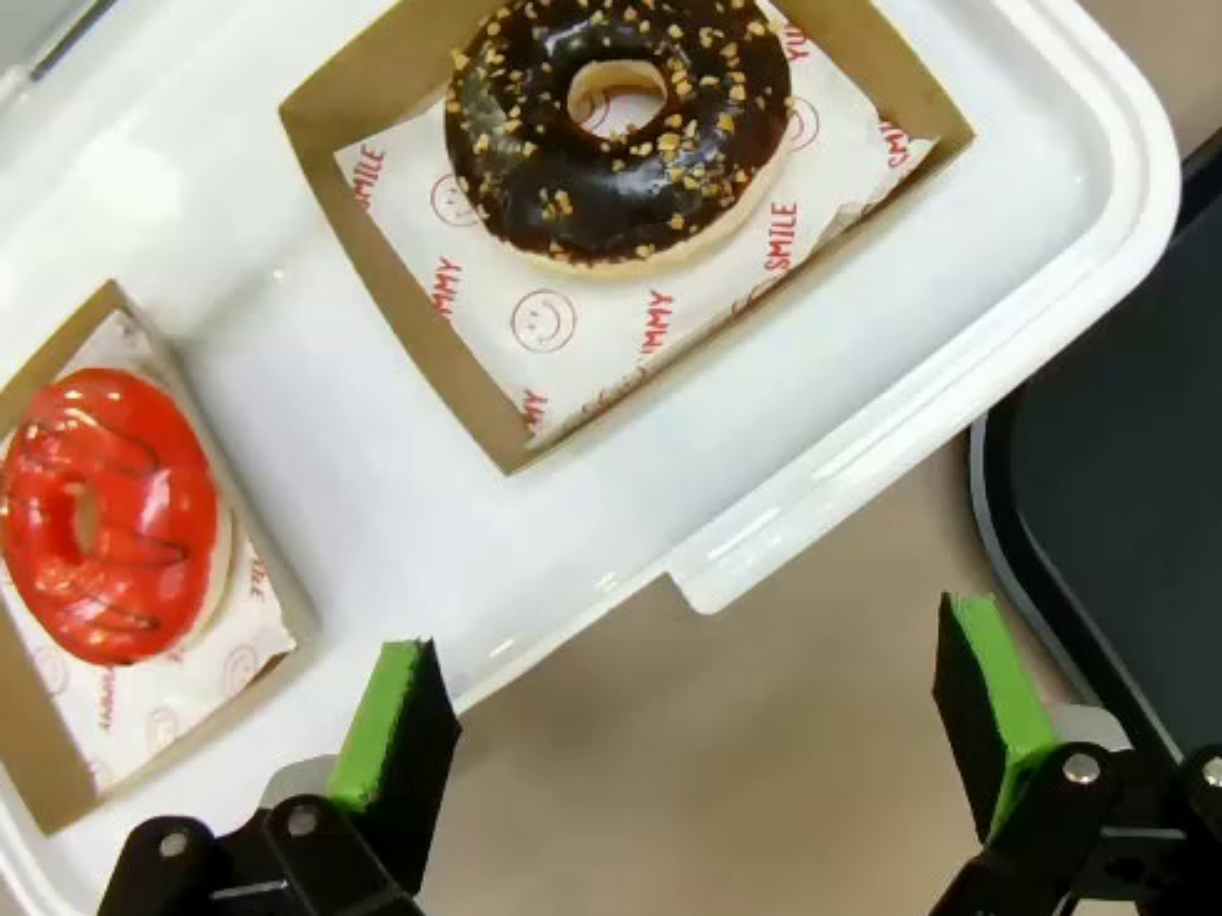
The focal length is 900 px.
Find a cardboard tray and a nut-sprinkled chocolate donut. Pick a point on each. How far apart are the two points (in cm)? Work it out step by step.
Cardboard tray: at (387, 73), depth: about 24.7 cm
Nut-sprinkled chocolate donut: at (658, 18), depth: about 21.9 cm
Gap in the image plane: about 8.0 cm
Depth gap = 24.7 - 21.9 = 2.8 cm
Straight-line distance = sqrt(gap in the image plane^2 + depth gap^2) = sqrt(8.0^2 + 2.8^2) = 8.5 cm
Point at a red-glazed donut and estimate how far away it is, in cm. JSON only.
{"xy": [110, 504], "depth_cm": 22.5}
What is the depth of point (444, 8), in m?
0.24
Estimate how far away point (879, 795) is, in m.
0.23
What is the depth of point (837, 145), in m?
0.24
